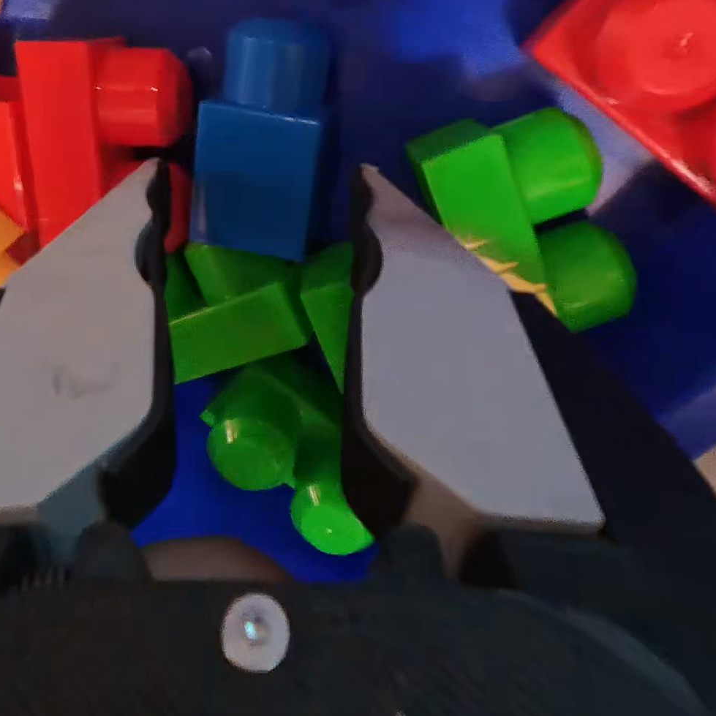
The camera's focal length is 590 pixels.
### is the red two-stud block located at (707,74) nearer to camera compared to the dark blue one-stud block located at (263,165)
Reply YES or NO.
YES

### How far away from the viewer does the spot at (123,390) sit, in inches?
2.9 in

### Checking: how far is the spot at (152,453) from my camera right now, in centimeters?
7.4 cm

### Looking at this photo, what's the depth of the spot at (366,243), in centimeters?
10.7 cm

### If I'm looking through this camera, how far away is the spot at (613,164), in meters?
0.161 m

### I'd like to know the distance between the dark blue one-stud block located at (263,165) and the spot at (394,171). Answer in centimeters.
4.5 cm

